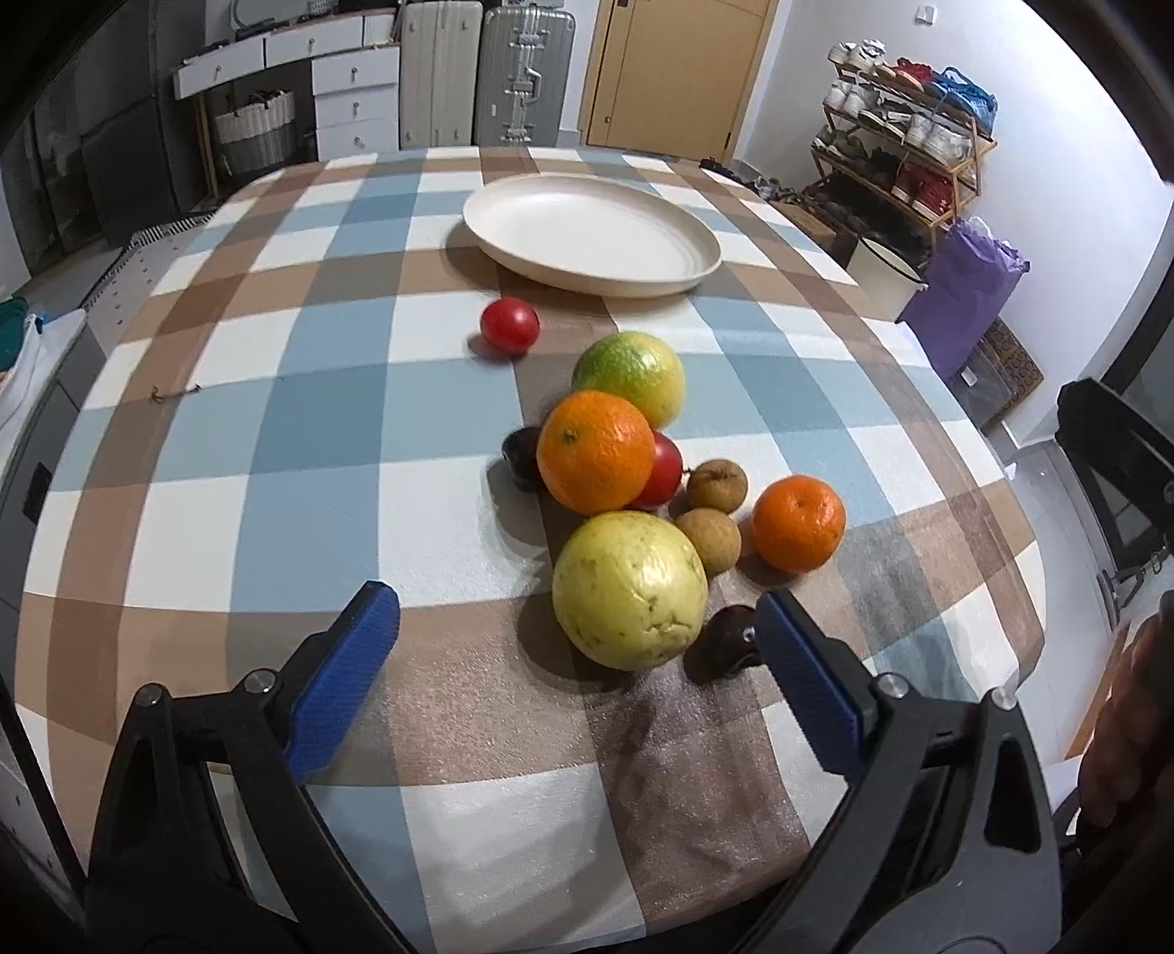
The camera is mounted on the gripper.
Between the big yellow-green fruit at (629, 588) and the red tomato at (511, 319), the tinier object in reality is the red tomato.
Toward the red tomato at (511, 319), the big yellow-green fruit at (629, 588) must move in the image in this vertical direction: up.
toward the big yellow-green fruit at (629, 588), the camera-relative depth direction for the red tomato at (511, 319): closer
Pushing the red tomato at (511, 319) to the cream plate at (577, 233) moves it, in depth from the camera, farther
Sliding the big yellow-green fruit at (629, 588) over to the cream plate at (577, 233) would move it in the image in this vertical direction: up.
